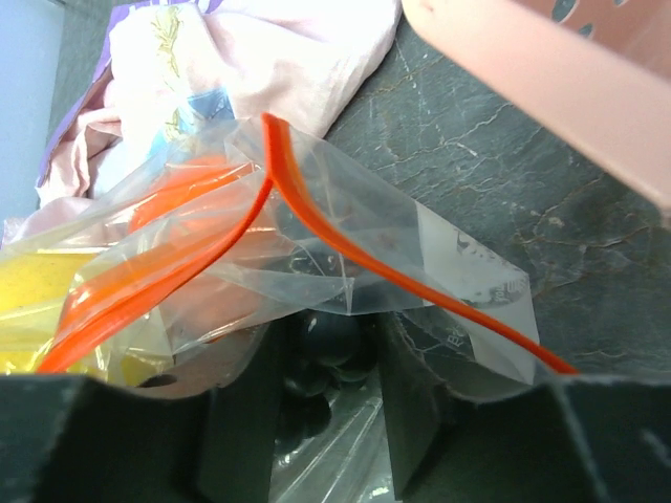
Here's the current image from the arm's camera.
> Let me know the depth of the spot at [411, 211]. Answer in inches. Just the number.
6.1
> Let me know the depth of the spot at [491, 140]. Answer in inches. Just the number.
5.7
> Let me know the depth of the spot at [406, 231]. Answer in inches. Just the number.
5.8
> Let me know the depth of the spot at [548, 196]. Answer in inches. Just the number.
5.1
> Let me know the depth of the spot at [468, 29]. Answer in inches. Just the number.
2.4
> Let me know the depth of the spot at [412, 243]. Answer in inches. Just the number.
5.7
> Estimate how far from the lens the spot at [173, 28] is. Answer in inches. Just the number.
8.2
